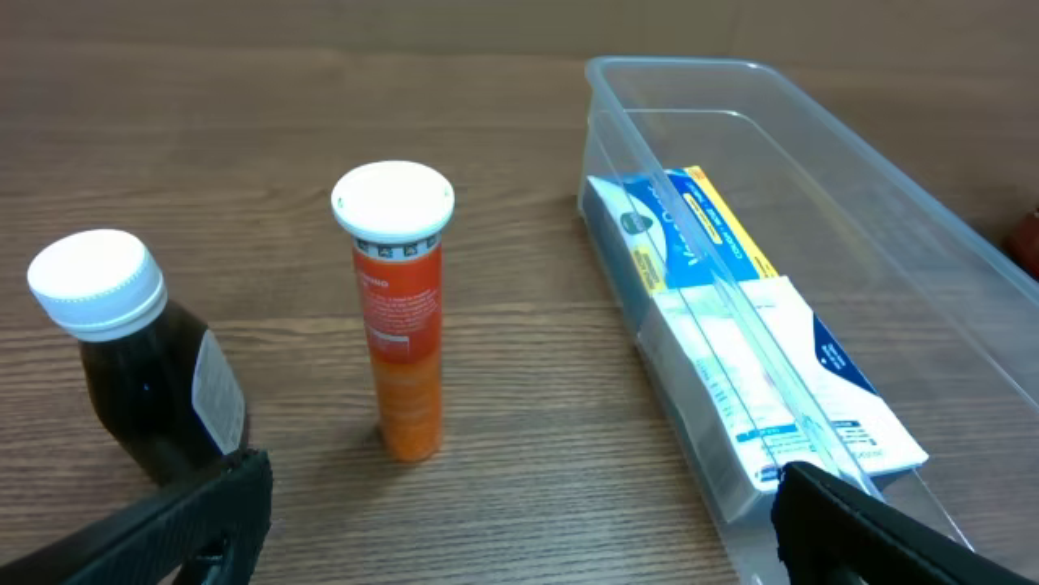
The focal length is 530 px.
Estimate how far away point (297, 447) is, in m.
0.237
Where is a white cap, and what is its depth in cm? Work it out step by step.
Pixel: (94, 275)
Endpoints: (66, 236), (130, 332)
Apparent size = √((130 - 66)² + (332 - 236)²) = 115 px
Real size ≈ 3.3 cm
Distance from the camera = focal length × real size / apparent size = 530 × 3.3 / 115 = 15.2 cm
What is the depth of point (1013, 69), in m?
0.665
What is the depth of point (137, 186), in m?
0.355
